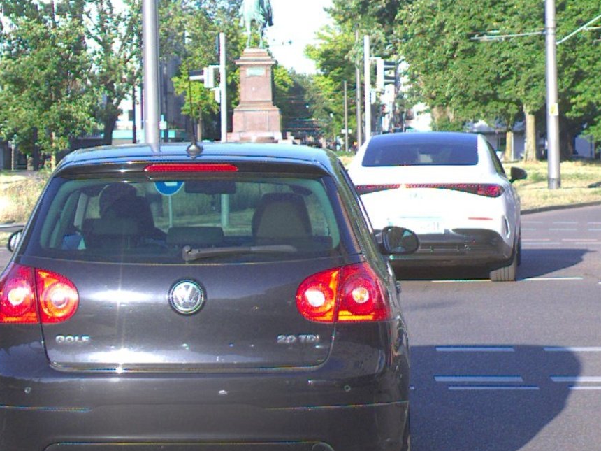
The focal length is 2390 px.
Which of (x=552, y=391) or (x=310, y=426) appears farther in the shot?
(x=552, y=391)

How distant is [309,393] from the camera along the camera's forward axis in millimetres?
8735

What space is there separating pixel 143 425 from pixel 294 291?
75 cm

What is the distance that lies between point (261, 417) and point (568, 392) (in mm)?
4992

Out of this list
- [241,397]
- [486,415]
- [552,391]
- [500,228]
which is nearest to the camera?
[241,397]

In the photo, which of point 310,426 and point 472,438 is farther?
point 472,438

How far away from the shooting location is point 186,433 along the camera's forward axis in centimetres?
866

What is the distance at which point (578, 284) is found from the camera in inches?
884

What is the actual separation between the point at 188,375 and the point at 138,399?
0.22m

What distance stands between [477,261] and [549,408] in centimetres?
953

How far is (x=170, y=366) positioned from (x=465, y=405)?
15.1 feet

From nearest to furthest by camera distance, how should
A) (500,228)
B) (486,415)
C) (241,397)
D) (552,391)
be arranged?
(241,397) → (486,415) → (552,391) → (500,228)

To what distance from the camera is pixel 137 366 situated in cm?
874

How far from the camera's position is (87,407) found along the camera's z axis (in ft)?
28.7

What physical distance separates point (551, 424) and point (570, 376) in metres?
2.21

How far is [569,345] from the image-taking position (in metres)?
16.4

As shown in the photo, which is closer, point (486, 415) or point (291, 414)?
point (291, 414)

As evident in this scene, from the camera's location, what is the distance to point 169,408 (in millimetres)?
8586

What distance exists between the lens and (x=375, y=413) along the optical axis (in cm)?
882

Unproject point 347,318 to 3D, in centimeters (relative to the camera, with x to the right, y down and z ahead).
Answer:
(18, 35, 906)

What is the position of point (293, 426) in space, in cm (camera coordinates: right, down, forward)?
(-2, 73, 875)

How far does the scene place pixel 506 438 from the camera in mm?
11806

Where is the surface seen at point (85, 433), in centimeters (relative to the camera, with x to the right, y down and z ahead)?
(-78, 74, 868)
